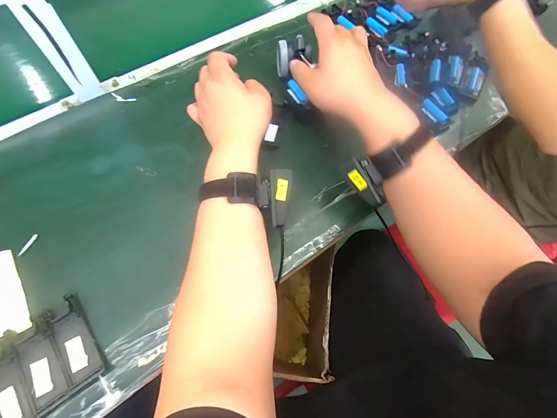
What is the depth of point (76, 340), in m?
0.34
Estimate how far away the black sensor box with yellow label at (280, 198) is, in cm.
35.2
